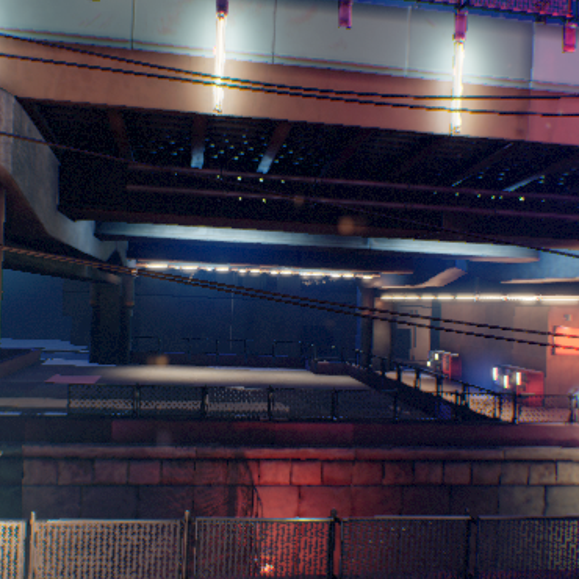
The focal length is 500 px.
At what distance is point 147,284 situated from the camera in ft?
161

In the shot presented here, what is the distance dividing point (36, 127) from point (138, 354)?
3035 centimetres

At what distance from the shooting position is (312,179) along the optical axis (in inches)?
536

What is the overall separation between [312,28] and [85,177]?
6632 millimetres

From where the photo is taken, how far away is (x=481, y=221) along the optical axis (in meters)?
15.1

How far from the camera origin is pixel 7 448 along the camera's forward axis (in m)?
16.4

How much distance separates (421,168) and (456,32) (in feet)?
11.7

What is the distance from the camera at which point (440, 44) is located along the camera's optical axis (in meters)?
11.0

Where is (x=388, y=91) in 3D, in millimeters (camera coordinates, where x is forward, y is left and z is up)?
(10820, -1995, 4114)

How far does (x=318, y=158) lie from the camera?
13.3 m

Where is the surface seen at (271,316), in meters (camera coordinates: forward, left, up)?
(53.21, 2.20, -2.95)

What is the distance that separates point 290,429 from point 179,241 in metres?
8.47

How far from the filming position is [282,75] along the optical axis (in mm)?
10325

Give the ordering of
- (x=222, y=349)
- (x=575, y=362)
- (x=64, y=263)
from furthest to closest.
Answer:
(x=222, y=349)
(x=575, y=362)
(x=64, y=263)

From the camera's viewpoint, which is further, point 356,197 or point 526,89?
point 356,197

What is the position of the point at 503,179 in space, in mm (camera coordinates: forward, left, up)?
(14834, -5883, 3078)

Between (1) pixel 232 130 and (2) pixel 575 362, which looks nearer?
(1) pixel 232 130

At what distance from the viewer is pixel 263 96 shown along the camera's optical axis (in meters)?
10.2

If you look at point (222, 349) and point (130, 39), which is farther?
point (222, 349)

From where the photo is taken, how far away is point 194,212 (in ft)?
43.6

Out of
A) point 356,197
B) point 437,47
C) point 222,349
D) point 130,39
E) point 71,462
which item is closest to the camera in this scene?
point 130,39

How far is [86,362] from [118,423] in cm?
2261

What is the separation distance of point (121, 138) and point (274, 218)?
4515mm
